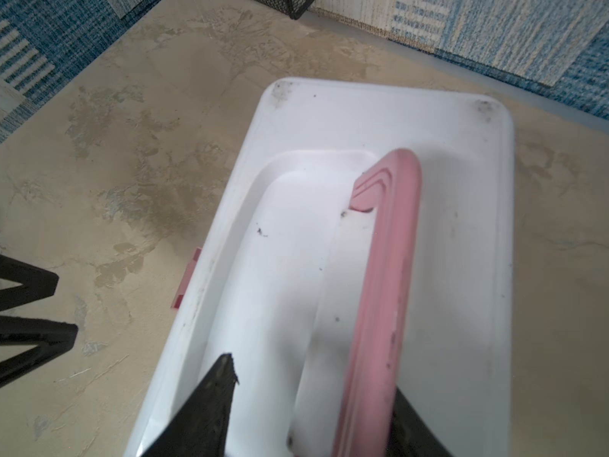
(1) Could you work out the distance between the spot at pixel column 380, row 32 and the spot at pixel column 218, row 418? (Unit: cm)
Solution: Approx. 43.8 centimeters
(2) Would you say the spot at pixel column 380, row 32 sits under 20 centimeters away from the camera?
Solution: No
(3) depth from camera for the spot at pixel column 225, row 149
(Unit: cm)
Solution: Approx. 30.9 centimeters
(4) Report the depth value at the spot at pixel column 441, row 378. (Unit: cm)
Solution: Approx. 9.6 centimeters
(5) distance from camera to the spot at pixel column 99, row 59? (Unit: cm)
Solution: Approx. 41.0 centimeters
